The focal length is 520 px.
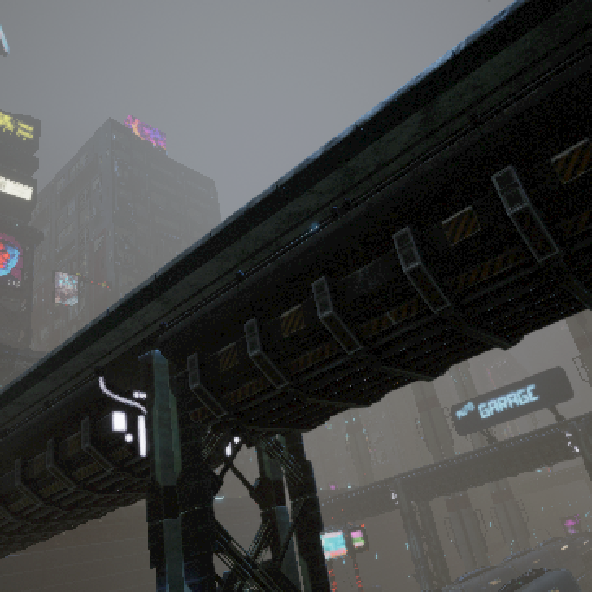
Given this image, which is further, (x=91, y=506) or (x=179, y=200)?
(x=179, y=200)

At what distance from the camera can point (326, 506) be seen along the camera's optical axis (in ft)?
136

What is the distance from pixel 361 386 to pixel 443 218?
3.06 metres

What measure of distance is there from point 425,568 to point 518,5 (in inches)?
1503

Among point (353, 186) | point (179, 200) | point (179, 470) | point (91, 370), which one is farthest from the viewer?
point (179, 200)

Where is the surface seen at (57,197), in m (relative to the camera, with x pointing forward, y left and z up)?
(72.43, 31.51, 13.21)

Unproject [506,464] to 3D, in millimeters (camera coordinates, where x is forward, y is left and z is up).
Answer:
(32996, -13815, -10963)

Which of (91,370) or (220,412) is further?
(91,370)

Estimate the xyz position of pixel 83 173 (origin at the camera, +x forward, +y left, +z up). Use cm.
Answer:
(6970, 2711, 1593)

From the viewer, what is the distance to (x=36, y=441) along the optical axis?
37.2 ft

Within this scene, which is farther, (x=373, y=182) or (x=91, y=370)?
(x=91, y=370)

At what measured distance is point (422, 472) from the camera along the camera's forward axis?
3670 cm

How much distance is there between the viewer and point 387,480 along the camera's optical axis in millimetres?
39149

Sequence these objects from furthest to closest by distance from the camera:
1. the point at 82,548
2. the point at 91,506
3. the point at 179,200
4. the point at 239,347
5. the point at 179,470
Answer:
the point at 179,200, the point at 82,548, the point at 91,506, the point at 179,470, the point at 239,347

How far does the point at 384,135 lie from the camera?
600 cm

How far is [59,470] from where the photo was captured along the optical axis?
10549 millimetres

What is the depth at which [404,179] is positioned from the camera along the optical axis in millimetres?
6182

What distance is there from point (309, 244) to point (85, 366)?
18.7 ft

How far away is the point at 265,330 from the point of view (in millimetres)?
7555

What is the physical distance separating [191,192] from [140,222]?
12340 millimetres

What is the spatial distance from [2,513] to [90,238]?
54733 millimetres

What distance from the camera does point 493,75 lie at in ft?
18.0

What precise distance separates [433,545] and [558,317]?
35766mm
